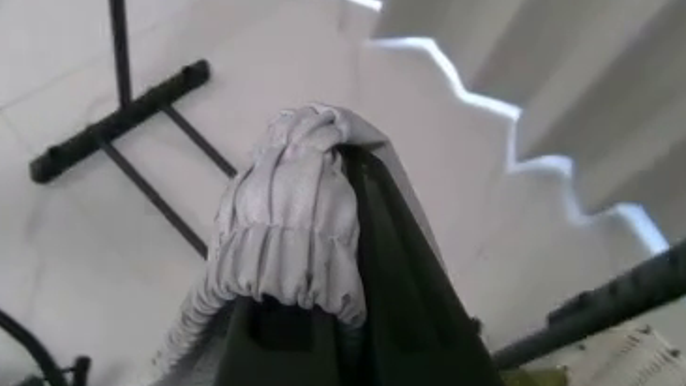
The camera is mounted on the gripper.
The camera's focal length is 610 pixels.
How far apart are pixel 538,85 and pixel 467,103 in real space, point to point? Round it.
approx. 6 inches
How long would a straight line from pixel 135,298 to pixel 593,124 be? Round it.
approx. 35 inches
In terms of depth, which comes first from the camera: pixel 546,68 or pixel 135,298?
pixel 135,298
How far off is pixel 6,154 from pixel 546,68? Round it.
approx. 41 inches
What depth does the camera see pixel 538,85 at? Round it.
approx. 49 inches
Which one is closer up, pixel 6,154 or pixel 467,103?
pixel 6,154
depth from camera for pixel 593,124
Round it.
approx. 47 inches
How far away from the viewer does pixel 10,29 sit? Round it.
approx. 46 inches
